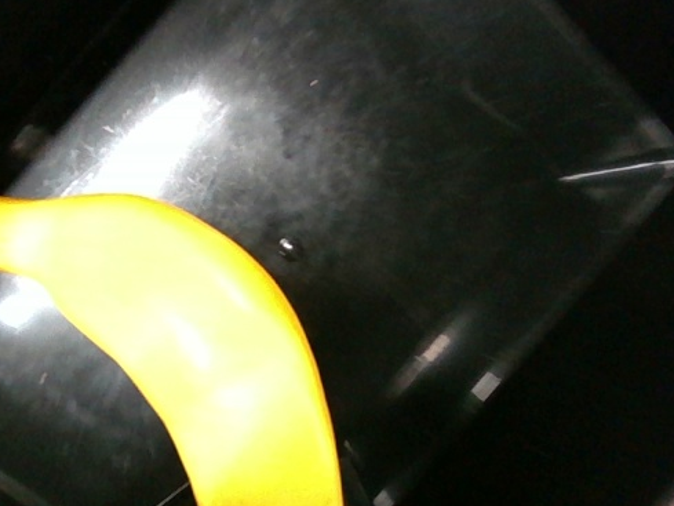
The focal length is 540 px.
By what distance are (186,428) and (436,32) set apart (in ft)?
0.62

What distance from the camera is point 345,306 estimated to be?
225mm

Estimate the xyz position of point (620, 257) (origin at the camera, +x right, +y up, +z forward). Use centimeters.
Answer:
(12.4, -0.2, 23.9)

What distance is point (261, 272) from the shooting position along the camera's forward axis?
112mm

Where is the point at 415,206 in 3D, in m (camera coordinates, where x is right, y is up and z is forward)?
(0.033, 0.019, 0.228)

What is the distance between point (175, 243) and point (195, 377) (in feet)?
0.09

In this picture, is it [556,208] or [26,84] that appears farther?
[556,208]

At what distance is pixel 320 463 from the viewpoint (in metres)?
0.10

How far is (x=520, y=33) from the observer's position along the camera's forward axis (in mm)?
232

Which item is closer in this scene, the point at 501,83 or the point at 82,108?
the point at 82,108

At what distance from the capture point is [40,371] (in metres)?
0.21

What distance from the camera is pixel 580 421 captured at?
0.19 m

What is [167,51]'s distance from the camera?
207mm

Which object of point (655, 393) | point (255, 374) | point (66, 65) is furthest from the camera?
point (66, 65)

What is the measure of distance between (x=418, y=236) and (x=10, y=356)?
0.17 metres

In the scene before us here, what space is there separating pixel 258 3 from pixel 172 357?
163mm

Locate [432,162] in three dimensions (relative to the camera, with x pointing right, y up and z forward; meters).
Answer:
(0.040, 0.038, 0.229)

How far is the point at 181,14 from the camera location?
20.8cm

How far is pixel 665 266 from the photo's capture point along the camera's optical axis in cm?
21.7

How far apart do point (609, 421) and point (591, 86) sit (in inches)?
5.60

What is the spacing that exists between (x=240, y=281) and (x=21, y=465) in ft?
0.56

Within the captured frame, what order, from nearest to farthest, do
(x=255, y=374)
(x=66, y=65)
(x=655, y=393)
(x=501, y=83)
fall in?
(x=255, y=374) → (x=655, y=393) → (x=66, y=65) → (x=501, y=83)
